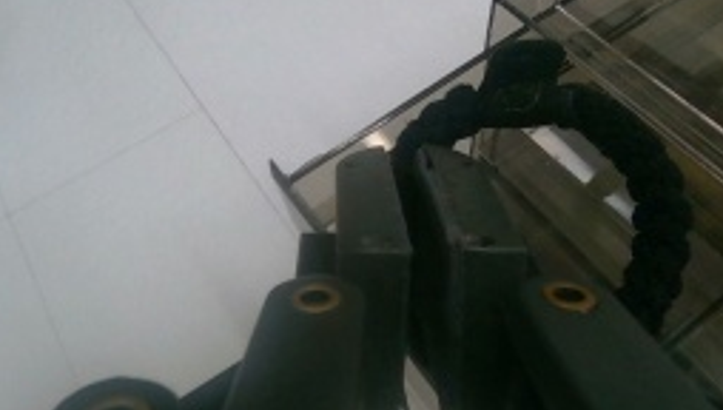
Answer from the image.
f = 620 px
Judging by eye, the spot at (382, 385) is 0.082 meters from the camera.
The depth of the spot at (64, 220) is 0.248 meters.
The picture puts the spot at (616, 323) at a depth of 0.069 meters.
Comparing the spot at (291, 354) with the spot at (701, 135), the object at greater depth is the spot at (701, 135).
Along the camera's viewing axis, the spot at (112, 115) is 0.274 meters out.
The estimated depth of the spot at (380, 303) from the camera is 0.081 meters.
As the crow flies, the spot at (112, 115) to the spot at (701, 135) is 0.239 meters.
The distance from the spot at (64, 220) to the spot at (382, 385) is 0.207 meters.
